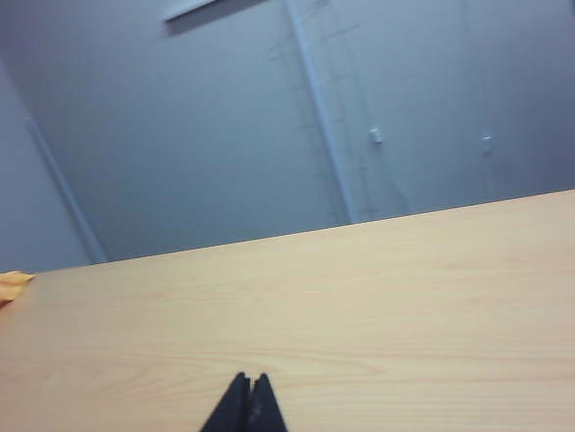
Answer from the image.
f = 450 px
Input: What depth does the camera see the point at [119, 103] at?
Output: 7.7 ft.
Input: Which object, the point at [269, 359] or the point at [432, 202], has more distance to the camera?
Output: The point at [432, 202].
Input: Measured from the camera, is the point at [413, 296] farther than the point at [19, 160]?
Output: No.
